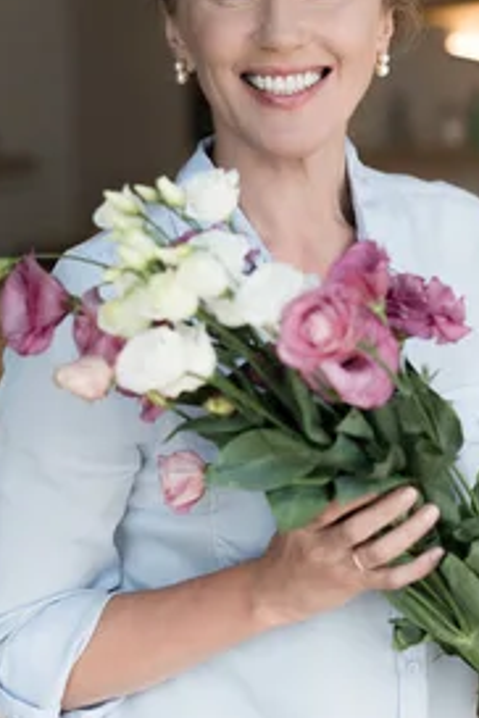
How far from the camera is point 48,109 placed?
8.91 m

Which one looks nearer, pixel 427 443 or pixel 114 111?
pixel 427 443

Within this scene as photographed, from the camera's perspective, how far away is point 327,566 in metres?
1.26

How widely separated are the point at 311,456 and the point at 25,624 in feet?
0.85

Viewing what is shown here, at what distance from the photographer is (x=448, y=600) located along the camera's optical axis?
1333 millimetres

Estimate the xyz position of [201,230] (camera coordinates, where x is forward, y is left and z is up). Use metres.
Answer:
(1.26, 0.02, 0.08)

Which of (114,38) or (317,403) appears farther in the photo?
(114,38)

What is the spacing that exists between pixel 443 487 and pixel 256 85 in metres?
0.32

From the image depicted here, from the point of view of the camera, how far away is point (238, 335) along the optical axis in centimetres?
125

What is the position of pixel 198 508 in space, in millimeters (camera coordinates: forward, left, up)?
(1417, 28, -104)

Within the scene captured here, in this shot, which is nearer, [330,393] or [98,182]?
[330,393]

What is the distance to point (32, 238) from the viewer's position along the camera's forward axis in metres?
8.93

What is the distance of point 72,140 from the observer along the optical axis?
8923 mm

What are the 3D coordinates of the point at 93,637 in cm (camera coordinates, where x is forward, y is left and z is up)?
(135, 10, -18)

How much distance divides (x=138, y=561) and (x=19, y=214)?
7.55 metres

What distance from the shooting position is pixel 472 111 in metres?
6.31

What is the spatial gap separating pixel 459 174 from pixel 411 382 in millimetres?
5369

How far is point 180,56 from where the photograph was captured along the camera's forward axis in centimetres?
149

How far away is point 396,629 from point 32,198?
25.1ft

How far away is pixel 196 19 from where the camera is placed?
142 cm

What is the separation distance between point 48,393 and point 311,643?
25 cm
